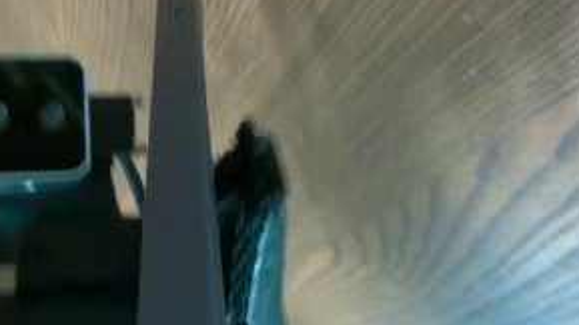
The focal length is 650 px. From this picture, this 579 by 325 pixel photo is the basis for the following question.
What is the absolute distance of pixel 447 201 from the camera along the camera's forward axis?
33.2 cm

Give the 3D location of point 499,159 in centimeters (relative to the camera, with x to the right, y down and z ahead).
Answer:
(8.8, -0.2, 29.0)

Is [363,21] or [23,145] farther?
[363,21]

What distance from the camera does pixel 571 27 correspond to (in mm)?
227

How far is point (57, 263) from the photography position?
18.0cm

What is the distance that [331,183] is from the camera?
392 millimetres

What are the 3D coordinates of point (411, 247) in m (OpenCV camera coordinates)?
(0.067, 0.048, 0.383)

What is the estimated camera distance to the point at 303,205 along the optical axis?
0.436 metres

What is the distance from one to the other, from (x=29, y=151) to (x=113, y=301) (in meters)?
0.053

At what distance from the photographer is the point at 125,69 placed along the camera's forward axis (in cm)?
48.1

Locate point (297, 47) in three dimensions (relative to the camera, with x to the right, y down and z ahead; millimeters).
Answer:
(3, -58, 328)

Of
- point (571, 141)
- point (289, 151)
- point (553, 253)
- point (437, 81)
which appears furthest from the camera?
point (289, 151)

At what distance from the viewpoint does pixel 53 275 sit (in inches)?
7.00

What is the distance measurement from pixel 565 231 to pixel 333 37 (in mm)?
130

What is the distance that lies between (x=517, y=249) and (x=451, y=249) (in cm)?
4.1

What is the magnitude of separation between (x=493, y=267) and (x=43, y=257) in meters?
0.239

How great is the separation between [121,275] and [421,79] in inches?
6.41

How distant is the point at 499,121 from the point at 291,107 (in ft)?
0.412

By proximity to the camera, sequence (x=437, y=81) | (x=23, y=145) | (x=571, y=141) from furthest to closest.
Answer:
(x=437, y=81), (x=571, y=141), (x=23, y=145)

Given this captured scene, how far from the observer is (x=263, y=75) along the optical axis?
36.5cm

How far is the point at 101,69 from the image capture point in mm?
511

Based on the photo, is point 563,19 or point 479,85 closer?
point 563,19
